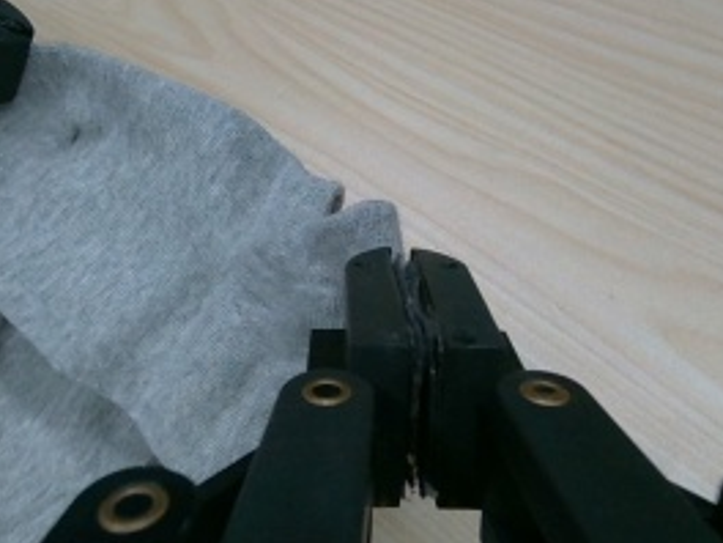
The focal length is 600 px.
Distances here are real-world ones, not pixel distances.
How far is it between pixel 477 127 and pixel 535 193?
3.6 cm

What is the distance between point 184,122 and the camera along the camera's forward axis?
153mm

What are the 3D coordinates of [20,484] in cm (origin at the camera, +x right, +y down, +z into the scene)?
(-9.2, 5.7, 15.9)

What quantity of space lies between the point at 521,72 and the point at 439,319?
184 mm

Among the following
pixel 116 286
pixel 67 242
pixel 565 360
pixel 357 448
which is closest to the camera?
pixel 357 448

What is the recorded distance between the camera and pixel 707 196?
0.201 m

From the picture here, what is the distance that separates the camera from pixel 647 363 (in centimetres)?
17.2

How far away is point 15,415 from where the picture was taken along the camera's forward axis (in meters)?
0.170

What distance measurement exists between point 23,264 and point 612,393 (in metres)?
0.160

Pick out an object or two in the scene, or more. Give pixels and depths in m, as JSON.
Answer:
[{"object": "sock", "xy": [127, 245], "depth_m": 0.137}]

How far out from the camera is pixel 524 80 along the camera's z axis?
234 millimetres

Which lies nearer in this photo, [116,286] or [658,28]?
[116,286]

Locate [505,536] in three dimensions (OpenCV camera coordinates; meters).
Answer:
(0.017, 0.031, 0.070)

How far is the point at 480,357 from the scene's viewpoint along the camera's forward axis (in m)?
0.076

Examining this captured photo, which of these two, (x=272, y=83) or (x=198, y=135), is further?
(x=272, y=83)

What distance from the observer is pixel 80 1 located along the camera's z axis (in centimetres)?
27.8

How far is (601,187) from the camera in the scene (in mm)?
205

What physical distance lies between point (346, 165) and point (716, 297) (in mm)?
127
